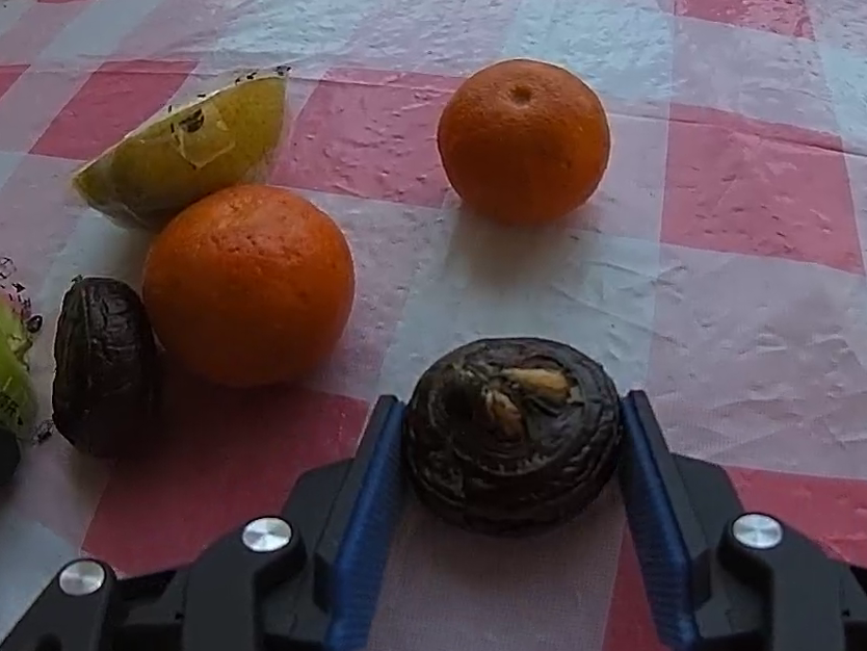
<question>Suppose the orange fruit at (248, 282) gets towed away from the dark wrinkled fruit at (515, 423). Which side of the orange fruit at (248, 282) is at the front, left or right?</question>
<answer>Left</answer>
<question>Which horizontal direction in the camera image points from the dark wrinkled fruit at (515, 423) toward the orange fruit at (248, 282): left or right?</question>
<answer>Left</answer>
